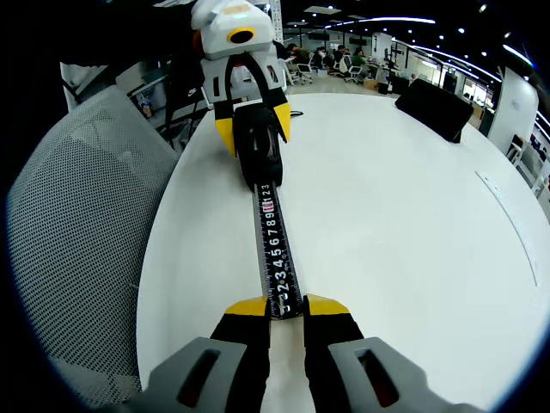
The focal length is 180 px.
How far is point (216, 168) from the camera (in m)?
0.246
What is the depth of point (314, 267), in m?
0.143
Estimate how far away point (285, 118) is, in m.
0.196
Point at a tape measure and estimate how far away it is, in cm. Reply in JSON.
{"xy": [279, 281], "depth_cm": 12.8}
